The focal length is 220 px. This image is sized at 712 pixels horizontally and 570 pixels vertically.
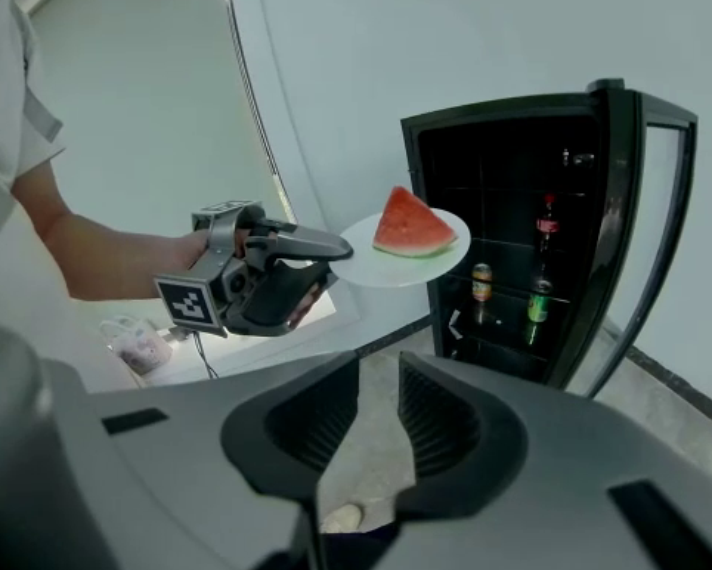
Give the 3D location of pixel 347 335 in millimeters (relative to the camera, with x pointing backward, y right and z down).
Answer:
(-1104, -41, 250)

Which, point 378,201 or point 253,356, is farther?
point 253,356

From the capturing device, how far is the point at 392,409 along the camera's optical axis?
37.41 inches

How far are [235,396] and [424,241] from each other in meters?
0.172

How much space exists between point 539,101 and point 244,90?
0.967 metres

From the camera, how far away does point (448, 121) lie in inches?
11.83

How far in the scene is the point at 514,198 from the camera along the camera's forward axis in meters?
0.493

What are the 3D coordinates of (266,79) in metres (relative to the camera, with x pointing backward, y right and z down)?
(-0.510, -0.308, -0.627)

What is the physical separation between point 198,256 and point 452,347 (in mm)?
759

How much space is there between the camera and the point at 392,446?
824 millimetres

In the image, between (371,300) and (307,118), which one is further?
(371,300)

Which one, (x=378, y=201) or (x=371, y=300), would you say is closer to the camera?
(x=378, y=201)

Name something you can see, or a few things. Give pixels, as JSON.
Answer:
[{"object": "shoe", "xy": [343, 519]}]

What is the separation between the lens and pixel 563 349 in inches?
12.93

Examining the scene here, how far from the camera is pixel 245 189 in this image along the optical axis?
0.837m

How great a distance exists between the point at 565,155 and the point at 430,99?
0.646 m

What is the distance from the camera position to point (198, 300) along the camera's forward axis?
6.63 inches

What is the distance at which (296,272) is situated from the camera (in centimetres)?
23.7
